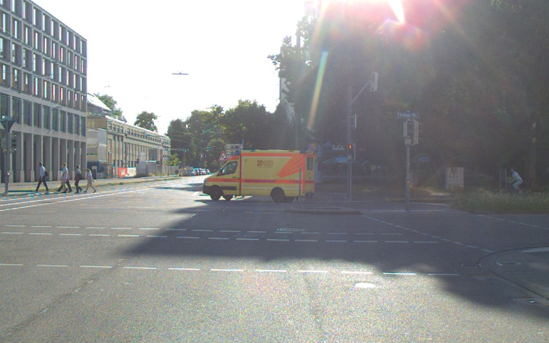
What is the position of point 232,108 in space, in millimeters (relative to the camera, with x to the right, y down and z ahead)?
(-4638, -6635, 78187)

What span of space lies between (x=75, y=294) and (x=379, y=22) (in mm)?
37920

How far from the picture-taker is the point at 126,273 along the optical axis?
10654 millimetres

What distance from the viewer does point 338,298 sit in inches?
349

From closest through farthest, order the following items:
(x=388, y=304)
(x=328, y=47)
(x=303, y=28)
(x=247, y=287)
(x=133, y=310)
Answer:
(x=133, y=310), (x=388, y=304), (x=247, y=287), (x=303, y=28), (x=328, y=47)

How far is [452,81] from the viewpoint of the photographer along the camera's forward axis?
4127cm

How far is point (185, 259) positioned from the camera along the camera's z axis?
41.1 feet

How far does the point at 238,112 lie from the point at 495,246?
212 ft

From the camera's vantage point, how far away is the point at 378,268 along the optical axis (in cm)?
1179

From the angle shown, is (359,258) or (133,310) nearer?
(133,310)

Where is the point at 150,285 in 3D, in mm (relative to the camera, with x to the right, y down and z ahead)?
(-1716, 1505, 9773)

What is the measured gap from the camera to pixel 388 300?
8.92 m

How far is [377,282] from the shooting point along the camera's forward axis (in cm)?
1030

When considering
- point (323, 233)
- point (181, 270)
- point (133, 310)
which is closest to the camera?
point (133, 310)

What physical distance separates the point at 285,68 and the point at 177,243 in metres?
38.6

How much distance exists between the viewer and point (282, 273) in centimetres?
1105

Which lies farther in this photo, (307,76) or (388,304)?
(307,76)

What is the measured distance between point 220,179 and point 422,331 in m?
32.3

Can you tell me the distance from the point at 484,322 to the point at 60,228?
43.5 feet

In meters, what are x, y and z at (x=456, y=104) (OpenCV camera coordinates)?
(11.12, -3.88, 42.64)

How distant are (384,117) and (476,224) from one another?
23.8 m

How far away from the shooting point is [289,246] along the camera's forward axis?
14936mm

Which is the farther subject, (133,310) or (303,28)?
(303,28)
